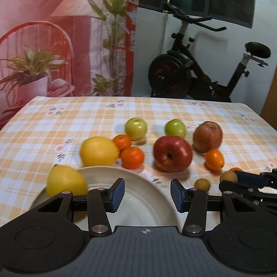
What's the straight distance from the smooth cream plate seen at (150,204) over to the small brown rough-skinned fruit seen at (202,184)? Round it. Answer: Approx. 0.08 m
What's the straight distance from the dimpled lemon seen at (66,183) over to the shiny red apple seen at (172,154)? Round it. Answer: Approx. 0.16 m
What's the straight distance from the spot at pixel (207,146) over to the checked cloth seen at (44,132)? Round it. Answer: Approx. 0.37 m
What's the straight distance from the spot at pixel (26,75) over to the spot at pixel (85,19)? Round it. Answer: Approx. 0.37 m
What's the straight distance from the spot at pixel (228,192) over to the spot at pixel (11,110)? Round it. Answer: Approx. 0.70 m
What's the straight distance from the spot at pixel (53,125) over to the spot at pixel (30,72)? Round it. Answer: Approx. 0.33 m
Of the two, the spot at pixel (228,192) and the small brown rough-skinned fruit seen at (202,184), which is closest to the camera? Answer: The spot at pixel (228,192)
